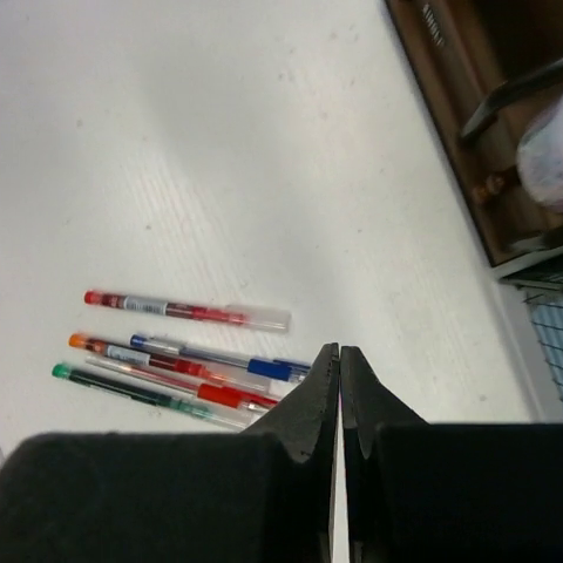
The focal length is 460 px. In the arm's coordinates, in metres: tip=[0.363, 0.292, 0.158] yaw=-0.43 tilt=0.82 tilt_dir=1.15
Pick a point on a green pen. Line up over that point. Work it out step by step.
Green pen: at (116, 386)
Going straight down, the gripper lands at: (341, 313)
Offset right in the picture ≈ -0.156 m
Offset up in the picture ≈ -0.050 m
Picture right, in the arm's axes = (cos(yaw), sin(yaw)) = (cos(-0.43), sin(-0.43)) = (0.909, -0.417)
Picture up, in the arm's axes = (-sin(yaw), cos(yaw)) = (0.417, 0.909)
Move = offset right × picture right + offset up × picture up = -0.156 × (0.909, -0.417) + (-0.050) × (0.417, 0.909) = (-0.163, 0.020) m
Goal = tip + move = (0.363, 0.292) + (-0.163, 0.020) = (0.200, 0.312) m
Length of the move = √((-0.163)² + 0.020²) = 0.164 m
Already lined up (within 0.02 m)? 0.164 ≥ 0.02, so no
